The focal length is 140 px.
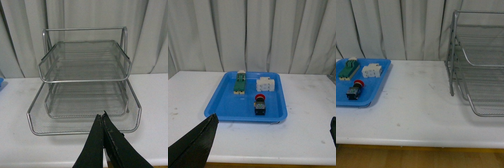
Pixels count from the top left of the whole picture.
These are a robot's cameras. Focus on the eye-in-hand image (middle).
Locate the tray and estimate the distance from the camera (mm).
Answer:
[228,105], 513 mm

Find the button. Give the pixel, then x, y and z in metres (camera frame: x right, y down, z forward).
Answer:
(260,104), at (0.028, 0.068, 0.469)

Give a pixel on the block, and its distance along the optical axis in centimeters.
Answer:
[265, 85], 58.0 centimeters

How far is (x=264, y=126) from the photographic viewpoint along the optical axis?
0.428 metres

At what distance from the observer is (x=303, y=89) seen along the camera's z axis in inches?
23.69

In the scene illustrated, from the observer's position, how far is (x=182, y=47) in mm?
678

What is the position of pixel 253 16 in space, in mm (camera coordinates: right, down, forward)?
(4, -275, 572)

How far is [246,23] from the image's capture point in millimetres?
595

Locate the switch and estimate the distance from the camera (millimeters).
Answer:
(239, 86), 576 millimeters

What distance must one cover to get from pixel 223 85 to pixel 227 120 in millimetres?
213

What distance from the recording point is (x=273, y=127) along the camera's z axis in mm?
425

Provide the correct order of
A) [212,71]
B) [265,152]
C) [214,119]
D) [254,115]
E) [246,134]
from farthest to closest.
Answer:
[212,71] → [254,115] → [246,134] → [265,152] → [214,119]

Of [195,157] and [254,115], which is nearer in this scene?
[195,157]

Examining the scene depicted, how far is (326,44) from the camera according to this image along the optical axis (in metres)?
0.613

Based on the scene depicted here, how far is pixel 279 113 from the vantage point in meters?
0.459

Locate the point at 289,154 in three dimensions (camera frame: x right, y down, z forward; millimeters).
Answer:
(95, 179, 347)

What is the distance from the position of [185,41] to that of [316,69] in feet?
2.123

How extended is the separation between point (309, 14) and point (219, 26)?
0.378 meters

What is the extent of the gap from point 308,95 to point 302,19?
1.026ft

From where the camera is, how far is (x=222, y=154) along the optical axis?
350mm

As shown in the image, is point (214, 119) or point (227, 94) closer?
point (214, 119)
